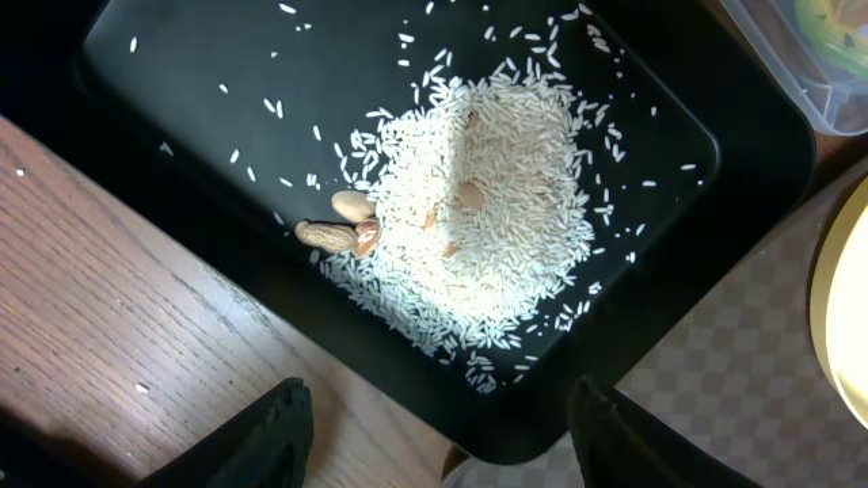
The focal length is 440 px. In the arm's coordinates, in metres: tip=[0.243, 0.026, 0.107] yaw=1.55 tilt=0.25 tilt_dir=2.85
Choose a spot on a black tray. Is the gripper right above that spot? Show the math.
Black tray: pixel (727, 126)
Going straight down, the gripper lands at: (418, 265)
Error right in the picture: about 0.135 m
Error up in the picture: about 0.064 m
Picture right, in the arm's axes = (cos(yaw), sin(yaw)) = (cos(1.55), sin(1.55)) = (0.021, 1.000)
Picture up, in the arm's axes = (-sin(yaw), cos(yaw)) = (-1.000, 0.021)
Move = error right * picture right + error up * picture up = 0.135 * (0.021, 1.000) + 0.064 * (-1.000, 0.021) = (-0.061, 0.136) m
New position = tip + move = (0.243, 0.026) + (-0.061, 0.136) = (0.182, 0.162) m
Distance to move = sqrt((-0.061)^2 + 0.136^2) = 0.149 m
Lined up (within 0.02 m)? 0.149 >= 0.02, so no
